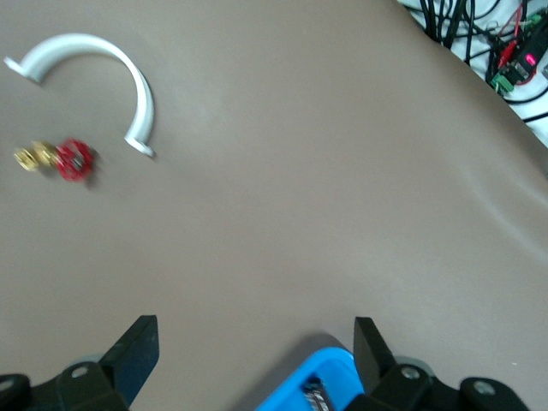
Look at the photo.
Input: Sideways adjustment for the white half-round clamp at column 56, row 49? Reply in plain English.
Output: Around 26.5 cm left.
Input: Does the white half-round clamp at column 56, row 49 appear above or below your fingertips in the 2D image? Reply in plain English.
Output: In the 2D image, the white half-round clamp at column 56, row 49 is above the fingertips.
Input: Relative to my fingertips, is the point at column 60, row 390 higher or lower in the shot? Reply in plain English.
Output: In the shot, the point at column 60, row 390 appears lower than the fingertips.
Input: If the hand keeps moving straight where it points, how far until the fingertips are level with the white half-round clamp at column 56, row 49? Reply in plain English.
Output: Around 26.6 cm forward.
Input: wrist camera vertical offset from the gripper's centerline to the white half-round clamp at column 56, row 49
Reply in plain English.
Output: A correction of 23.9 cm up.
